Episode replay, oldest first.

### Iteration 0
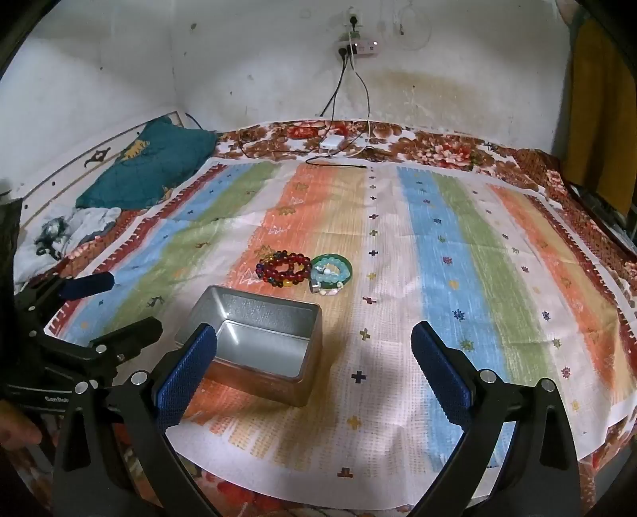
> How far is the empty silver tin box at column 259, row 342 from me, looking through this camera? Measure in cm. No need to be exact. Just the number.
29
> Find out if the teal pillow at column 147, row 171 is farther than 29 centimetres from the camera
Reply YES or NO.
YES
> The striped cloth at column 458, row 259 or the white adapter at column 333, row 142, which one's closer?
striped cloth

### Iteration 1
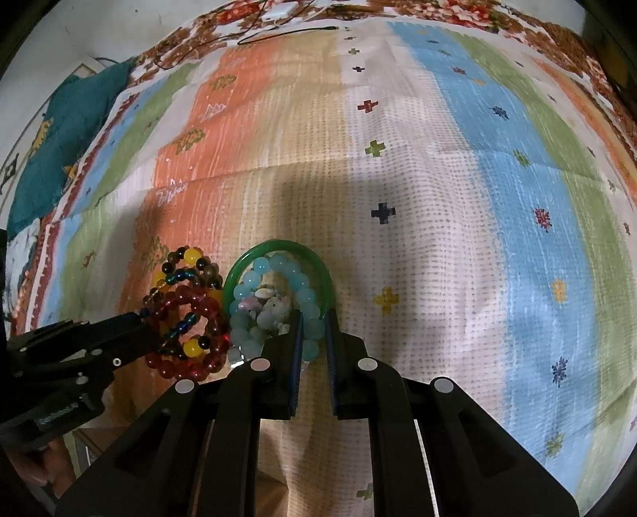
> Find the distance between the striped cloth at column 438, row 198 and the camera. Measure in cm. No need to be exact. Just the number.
15
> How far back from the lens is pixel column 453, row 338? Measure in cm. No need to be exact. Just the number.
12
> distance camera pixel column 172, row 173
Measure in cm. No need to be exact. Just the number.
21
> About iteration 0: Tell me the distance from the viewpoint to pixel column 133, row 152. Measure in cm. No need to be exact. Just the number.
73
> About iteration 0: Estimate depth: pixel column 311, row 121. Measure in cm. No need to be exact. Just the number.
102

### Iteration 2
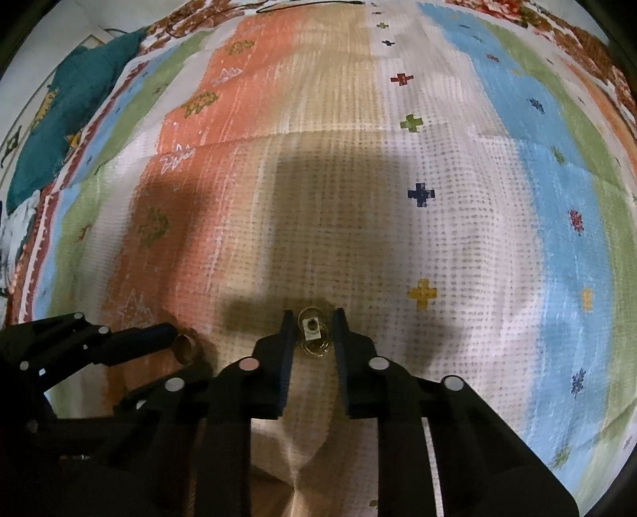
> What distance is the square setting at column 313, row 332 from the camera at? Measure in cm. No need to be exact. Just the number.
12
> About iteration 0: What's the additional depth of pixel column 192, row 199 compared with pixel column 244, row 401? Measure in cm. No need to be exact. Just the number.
41
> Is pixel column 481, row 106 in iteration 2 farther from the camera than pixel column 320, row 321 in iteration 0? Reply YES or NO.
NO

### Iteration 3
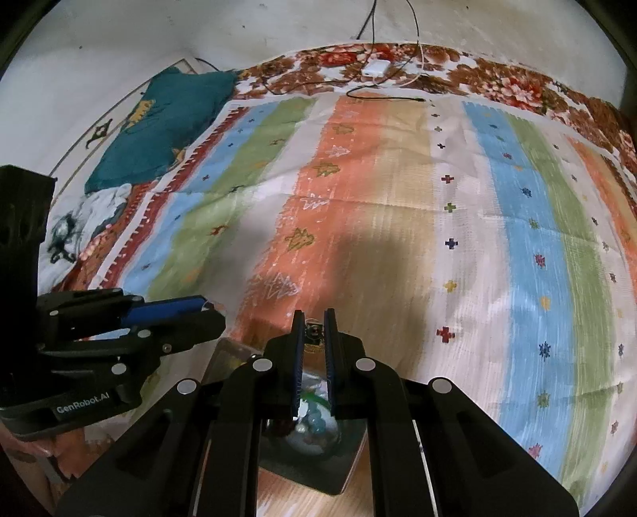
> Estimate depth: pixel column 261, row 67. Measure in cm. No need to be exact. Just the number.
76
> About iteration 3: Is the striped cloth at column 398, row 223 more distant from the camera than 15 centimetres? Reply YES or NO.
YES
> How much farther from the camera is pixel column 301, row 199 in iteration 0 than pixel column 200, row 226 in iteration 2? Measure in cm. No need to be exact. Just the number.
44
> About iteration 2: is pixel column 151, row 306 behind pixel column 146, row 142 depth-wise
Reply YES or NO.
NO
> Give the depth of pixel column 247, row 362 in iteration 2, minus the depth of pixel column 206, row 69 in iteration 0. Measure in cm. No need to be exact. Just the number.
-81
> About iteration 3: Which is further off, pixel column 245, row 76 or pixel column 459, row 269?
pixel column 245, row 76
